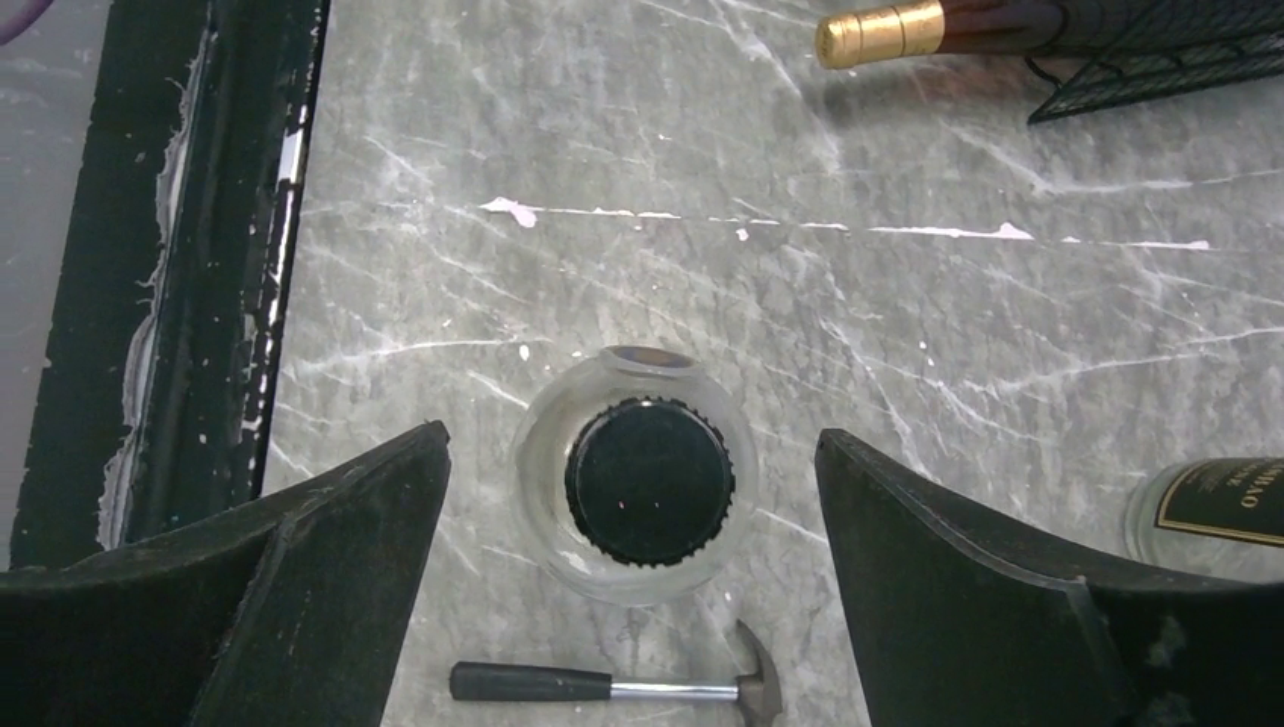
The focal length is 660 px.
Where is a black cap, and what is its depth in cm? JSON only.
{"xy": [648, 468], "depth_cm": 10.9}
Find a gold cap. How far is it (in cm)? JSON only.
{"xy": [898, 31], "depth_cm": 35.4}
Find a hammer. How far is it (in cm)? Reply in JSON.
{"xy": [483, 682], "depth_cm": 32.7}
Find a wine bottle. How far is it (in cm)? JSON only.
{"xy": [853, 41], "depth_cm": 35.4}
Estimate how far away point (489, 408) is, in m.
0.360
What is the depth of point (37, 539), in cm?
33.3
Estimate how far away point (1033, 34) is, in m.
0.364
